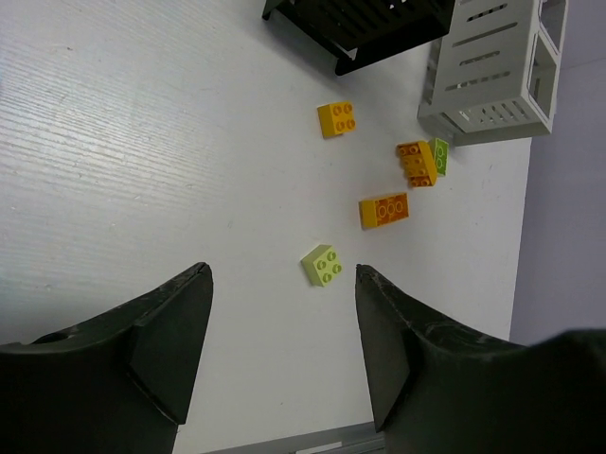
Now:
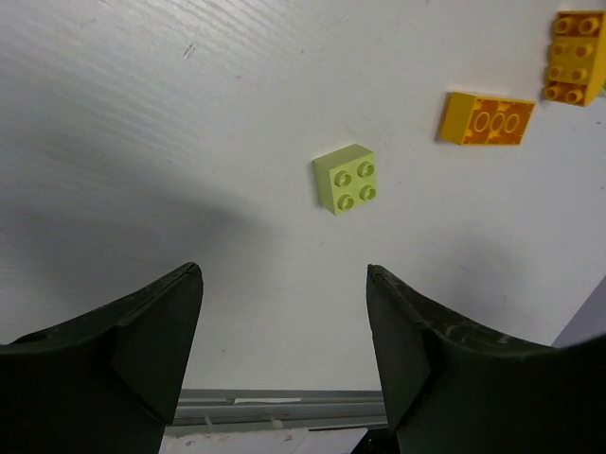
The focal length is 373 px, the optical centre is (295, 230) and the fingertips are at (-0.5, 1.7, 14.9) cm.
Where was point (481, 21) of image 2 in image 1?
[360, 163]
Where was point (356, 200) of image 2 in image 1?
[332, 275]
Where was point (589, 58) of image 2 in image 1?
[422, 163]
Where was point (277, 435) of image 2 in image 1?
out of view
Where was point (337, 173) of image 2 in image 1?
[317, 262]
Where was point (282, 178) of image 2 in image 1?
[287, 275]
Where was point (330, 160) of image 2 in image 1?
[311, 257]
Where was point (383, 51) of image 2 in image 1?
[318, 193]
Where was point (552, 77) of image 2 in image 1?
[410, 175]
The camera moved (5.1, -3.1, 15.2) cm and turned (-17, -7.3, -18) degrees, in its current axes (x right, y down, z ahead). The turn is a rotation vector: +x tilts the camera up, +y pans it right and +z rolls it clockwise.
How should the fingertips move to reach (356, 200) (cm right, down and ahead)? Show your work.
In image 1: (332, 275)
Lens distortion: small
Without the rotation = (332, 275) rotated by (17, 7.3, 18) degrees = (382, 182)
Shift in x = 382 − 356 = 26 px
Pixels from centre = 382 − 295 = 87 px
Depth = (focal length × move right − pixels from centre × move ahead) ÷ shift = (373 × 5.1 − 87 × 15.2) ÷ 26 = (1902.3 − 1322.4) ÷ 26 = 579.9 ÷ 26 = 22.3 cm
Right of the camera = (x − centre x) × depth ÷ focal length = (356 − 295) × 22.3 ÷ 373 = 3.6 cm
Down from the camera = (y − centre y) × depth ÷ focal length = (200 − 230) × 22.3 ÷ 373 = -1.8 cm
From the fingertips = (right, down, depth) − fingertips = (3.6, -1.8, 22.3) − (-0.5, 1.7, 14.9) = (4.1, -3.5, 7.4) cm
Between the fingers? no
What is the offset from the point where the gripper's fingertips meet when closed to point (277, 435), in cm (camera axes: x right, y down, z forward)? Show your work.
In image 1: out of view, so can't triangulate
Depth ≈ 33.1 cm
Right of the camera ≈ -1.6 cm
Down from the camera ≈ 18.4 cm
From the fingertips = (right, down, depth) − fingertips = (-1.6, 18.4, 33.1) − (-0.5, 1.7, 14.9) = (-1.1, 16.7, 18.2) cm
Between the fingers? no
